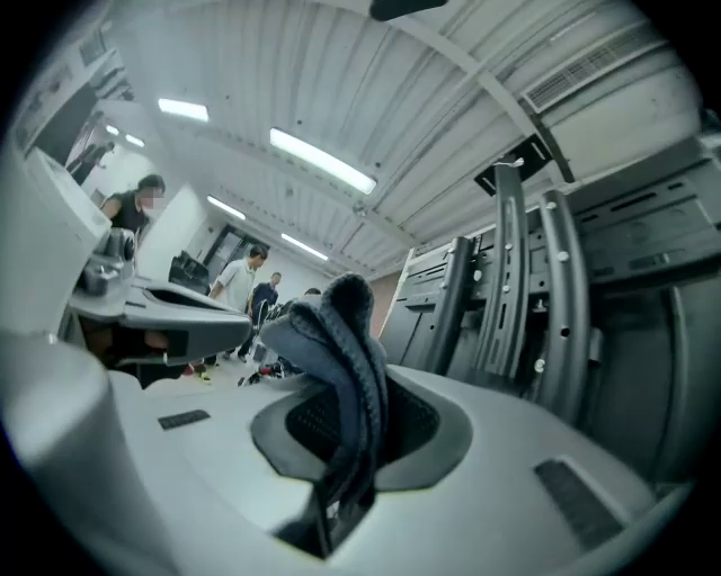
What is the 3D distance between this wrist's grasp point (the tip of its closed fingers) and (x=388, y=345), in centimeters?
59.7

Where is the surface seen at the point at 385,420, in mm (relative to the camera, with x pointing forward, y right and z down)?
(80, 12, 76)

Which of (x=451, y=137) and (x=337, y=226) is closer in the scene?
(x=451, y=137)

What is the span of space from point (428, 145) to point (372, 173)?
2.368 feet

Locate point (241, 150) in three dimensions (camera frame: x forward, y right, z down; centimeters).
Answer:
(180.0, -179.8, -198.1)

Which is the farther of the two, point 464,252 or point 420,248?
point 420,248

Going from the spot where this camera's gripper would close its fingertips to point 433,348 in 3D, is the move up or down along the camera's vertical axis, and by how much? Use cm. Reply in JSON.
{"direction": "down", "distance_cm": 6.9}

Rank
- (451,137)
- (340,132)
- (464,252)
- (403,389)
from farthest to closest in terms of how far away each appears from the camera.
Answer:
(340,132) > (451,137) > (464,252) > (403,389)

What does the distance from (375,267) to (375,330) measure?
5.536 ft

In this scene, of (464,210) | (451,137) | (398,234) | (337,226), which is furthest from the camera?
(337,226)

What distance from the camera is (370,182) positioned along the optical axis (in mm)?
1441

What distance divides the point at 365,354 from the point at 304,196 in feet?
9.868

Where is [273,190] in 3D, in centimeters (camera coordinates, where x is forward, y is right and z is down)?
(263.8, -162.8, -168.8)

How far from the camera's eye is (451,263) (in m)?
0.352

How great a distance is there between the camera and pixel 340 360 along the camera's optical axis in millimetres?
80

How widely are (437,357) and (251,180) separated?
3.734 meters

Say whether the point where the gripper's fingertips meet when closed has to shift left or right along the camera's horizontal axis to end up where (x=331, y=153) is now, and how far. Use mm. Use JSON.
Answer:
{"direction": "left", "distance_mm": 358}

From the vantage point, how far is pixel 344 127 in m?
1.320

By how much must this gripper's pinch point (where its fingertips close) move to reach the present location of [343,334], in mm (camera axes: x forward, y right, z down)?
(-27, -3, -29)

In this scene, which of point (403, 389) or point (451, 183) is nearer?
point (403, 389)

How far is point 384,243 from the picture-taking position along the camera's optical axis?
2.938 m

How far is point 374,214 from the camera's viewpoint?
235.6 centimetres

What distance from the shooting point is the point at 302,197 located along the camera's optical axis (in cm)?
255.8

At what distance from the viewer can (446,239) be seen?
6.822 ft

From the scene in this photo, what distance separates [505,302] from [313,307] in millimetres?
279

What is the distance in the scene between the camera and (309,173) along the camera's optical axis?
2098 millimetres

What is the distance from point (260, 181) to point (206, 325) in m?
3.481
